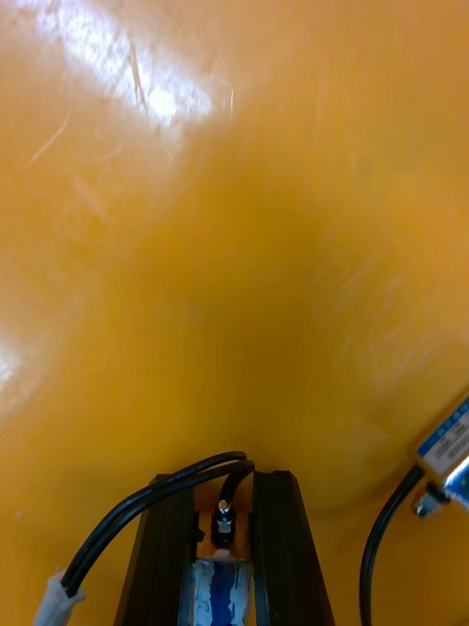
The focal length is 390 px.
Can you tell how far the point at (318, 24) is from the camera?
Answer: 2.9 inches
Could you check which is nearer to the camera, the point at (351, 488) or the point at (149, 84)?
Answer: the point at (149, 84)
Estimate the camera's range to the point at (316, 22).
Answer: 2.9 inches
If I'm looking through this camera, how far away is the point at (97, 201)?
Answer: 3.2 inches
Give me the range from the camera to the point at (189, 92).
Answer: 3.0 inches
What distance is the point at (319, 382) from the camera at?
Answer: 3.7 inches
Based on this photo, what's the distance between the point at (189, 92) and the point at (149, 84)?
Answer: 0.3 inches
